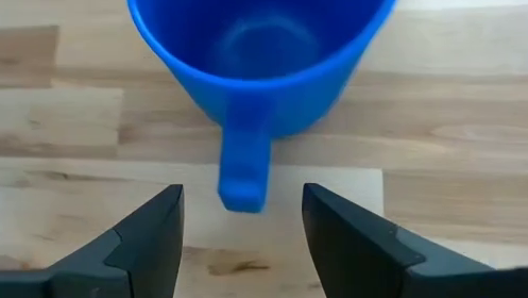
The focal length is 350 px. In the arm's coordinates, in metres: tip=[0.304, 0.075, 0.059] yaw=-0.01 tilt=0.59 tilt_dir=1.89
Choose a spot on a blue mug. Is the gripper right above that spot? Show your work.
Blue mug: at (258, 17)
Going straight down, the gripper lands at: (252, 199)
Error right in the picture ≈ -0.001 m
Error up in the picture ≈ 0.102 m
Picture right, in the arm's axes = (cos(yaw), sin(yaw)) = (cos(-0.01), sin(-0.01)) = (1.000, -0.010)
Picture up, in the arm's axes = (-sin(yaw), cos(yaw)) = (0.010, 1.000)
Move = error right * picture right + error up * picture up = -0.001 * (1.000, -0.010) + 0.102 * (0.010, 1.000) = (0.000, 0.102) m
Target = tip + move = (0.304, 0.075) + (0.000, 0.102) = (0.304, 0.177) m
Distance to move = sqrt(0.000^2 + 0.102^2) = 0.102 m
Lined up (within 0.02 m)? 0.102 >= 0.02, so no
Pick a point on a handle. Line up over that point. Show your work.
Handle: at (247, 142)
Going straight down, the gripper lands at: (252, 199)
Error right in the picture ≈ -0.001 m
Error up in the picture ≈ 0.020 m
Picture right, in the arm's axes = (cos(yaw), sin(yaw)) = (cos(-0.01), sin(-0.01)) = (1.000, -0.010)
Picture up, in the arm's axes = (-sin(yaw), cos(yaw)) = (0.010, 1.000)
Move = error right * picture right + error up * picture up = -0.001 * (1.000, -0.010) + 0.020 * (0.010, 1.000) = (-0.001, 0.020) m
Target = tip + move = (0.304, 0.075) + (-0.001, 0.020) = (0.303, 0.095) m
Distance to move = sqrt((-0.001)^2 + 0.020^2) = 0.02002 m
Lined up to begin with (within 0.02 m)? 0.02002 >= 0.02, so no
